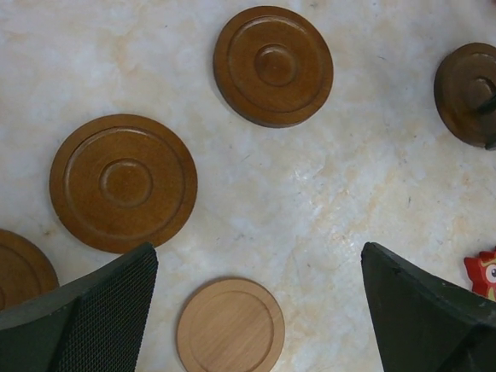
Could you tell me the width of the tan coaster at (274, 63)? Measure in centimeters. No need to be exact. 11cm
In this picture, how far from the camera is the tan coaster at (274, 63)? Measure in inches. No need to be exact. 13in
